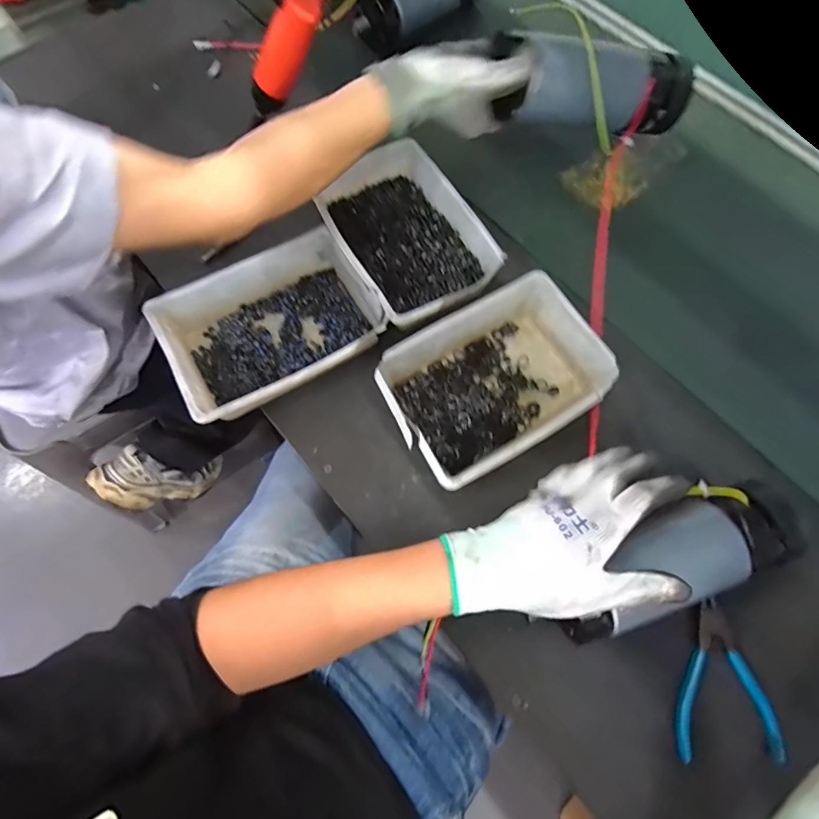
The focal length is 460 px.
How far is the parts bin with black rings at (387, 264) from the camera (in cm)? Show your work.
Edge pixels: (365, 154), (469, 300)
Actual size: about 19.7 cm
Size in pixels = sqrt((469 - 365)^2 + (300 - 154)^2) = 179 px
Depth = focal length * actual size / size in pixels = 460 * 19.7 / 179 = 50.6 cm
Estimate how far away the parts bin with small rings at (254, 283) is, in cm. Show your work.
Edge pixels: (170, 369), (363, 281)
Actual size: about 21.4 cm
Size in pixels = sqrt((363 - 170)^2 + (369 - 281)^2) = 212 px
Depth = focal length * actual size / size in pixels = 460 * 21.4 / 212 = 46.4 cm
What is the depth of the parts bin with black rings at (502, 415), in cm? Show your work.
Edge pixels: (400, 432), (588, 326)
Actual size: about 21.1 cm
Size in pixels = sqrt((588 - 400)^2 + (432 - 326)^2) = 216 px
Depth = focal length * actual size / size in pixels = 460 * 21.1 / 216 = 44.9 cm
